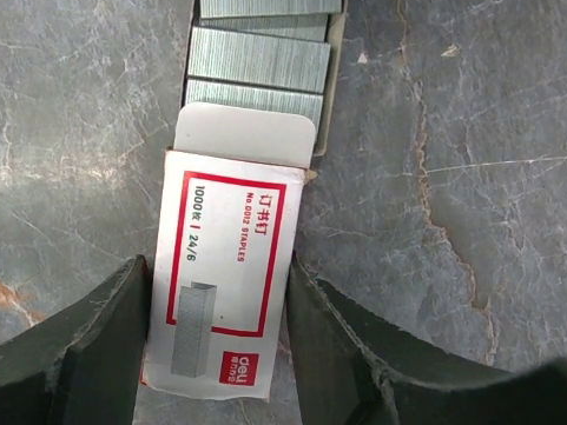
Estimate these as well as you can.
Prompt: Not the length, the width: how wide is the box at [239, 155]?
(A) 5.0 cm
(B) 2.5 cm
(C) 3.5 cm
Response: C

